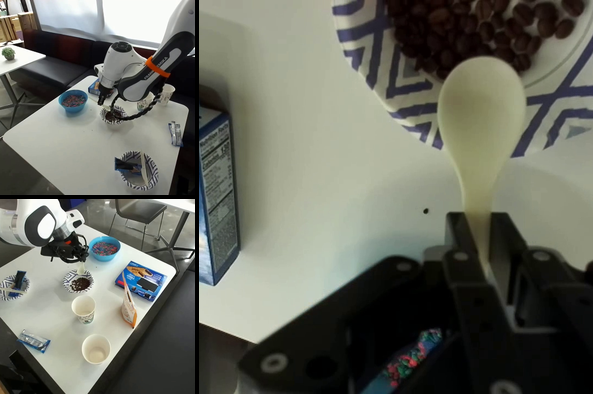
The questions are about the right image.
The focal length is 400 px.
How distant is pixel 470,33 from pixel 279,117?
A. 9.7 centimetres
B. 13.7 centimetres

B

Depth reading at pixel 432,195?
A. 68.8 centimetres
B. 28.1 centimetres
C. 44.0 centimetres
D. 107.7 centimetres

B

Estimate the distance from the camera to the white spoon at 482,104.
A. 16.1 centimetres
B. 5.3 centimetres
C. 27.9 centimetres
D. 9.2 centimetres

A

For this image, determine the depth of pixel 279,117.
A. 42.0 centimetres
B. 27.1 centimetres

B

